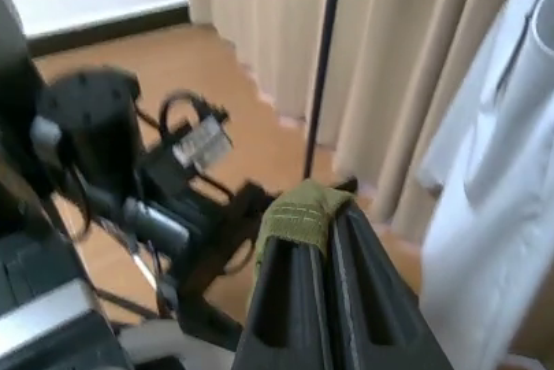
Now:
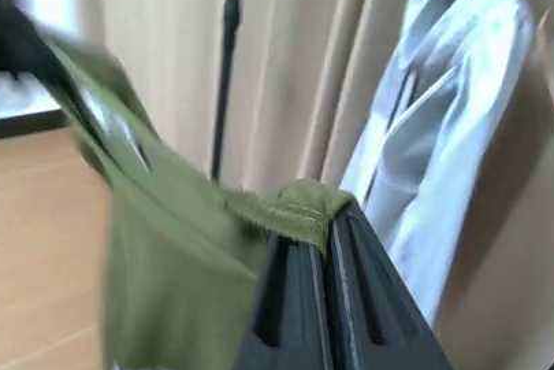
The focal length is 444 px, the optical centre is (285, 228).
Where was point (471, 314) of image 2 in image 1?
out of view
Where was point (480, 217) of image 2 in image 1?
out of view
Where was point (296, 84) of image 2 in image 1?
out of view
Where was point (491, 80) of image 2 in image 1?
out of view
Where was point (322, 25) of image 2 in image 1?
out of view
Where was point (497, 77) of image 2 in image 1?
out of view
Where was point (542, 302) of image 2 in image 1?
out of view
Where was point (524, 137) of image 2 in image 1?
out of view
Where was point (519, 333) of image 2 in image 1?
out of view
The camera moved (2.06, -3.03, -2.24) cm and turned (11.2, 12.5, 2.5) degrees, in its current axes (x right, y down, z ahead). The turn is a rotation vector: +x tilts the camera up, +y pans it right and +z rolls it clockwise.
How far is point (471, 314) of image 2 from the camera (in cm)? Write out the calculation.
In image 1: out of view, so can't triangulate
Depth by eye ≈ 82.6 cm
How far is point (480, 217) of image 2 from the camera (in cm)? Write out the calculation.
In image 1: out of view, so can't triangulate
Depth by eye ≈ 73.9 cm
